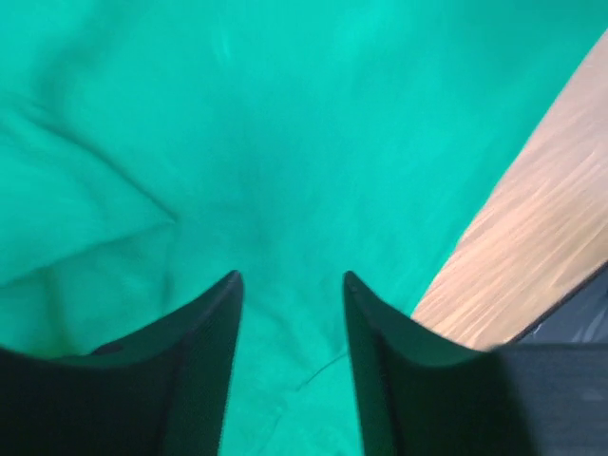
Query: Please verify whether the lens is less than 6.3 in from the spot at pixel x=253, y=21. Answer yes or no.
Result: No.
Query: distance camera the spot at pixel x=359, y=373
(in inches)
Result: I'd say 4.2 in.
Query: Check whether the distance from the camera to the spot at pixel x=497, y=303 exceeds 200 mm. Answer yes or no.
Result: Yes.
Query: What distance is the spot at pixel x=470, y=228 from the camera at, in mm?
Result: The depth is 294 mm.
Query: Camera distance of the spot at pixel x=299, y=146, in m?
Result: About 0.234 m from the camera.
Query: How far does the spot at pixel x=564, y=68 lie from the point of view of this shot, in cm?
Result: Maybe 29.7 cm.
